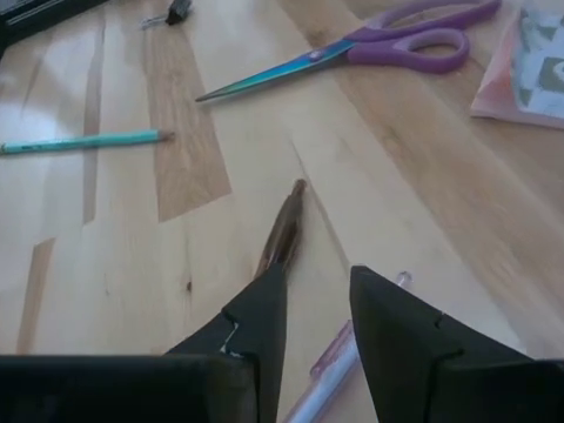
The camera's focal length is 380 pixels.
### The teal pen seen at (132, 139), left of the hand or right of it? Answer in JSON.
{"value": "left"}

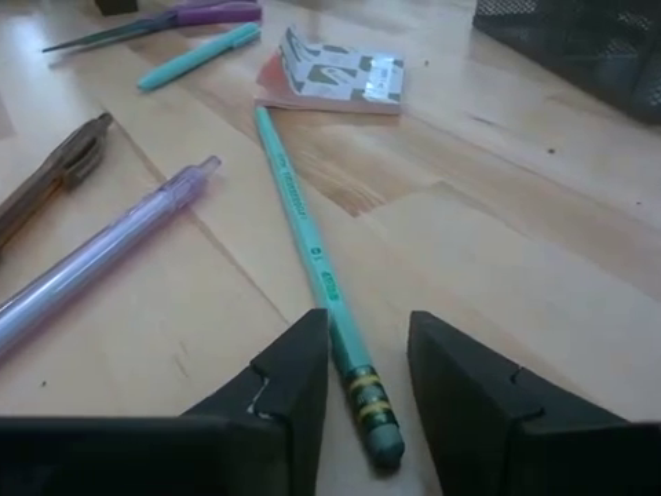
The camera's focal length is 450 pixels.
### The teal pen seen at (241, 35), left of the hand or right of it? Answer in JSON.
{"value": "left"}

